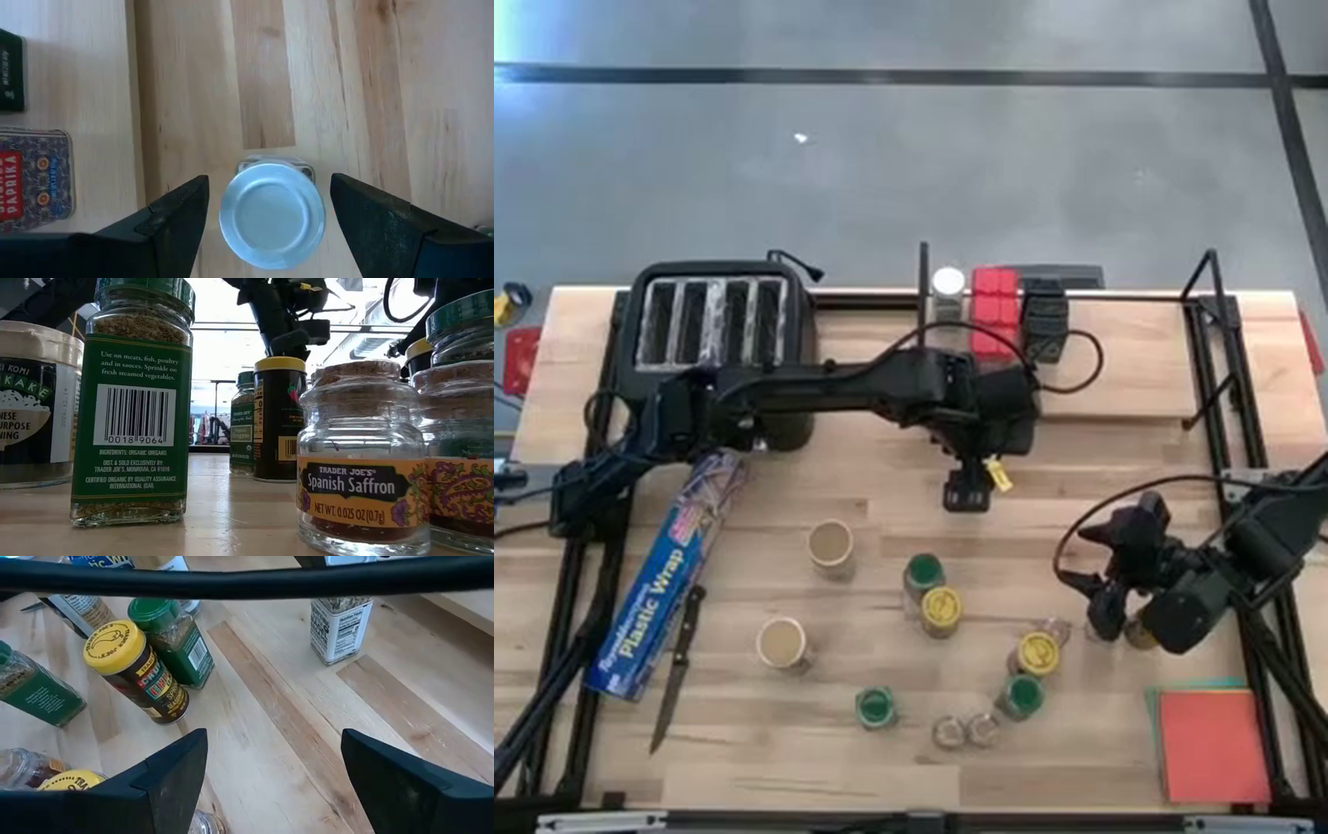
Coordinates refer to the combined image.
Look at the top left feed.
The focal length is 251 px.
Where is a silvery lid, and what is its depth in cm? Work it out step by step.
Location: (272, 224)
Edge pixels: (218, 213), (325, 213)
Span in pixels = 325 - 218 = 107 px
True span ≈ 4.5 cm
Distance from the camera = focal length × true span / span in pixels = 251 × 4.5 / 107 = 10.6 cm
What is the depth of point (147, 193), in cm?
21.9
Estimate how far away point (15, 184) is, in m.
0.138
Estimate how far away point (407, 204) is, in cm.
7.2
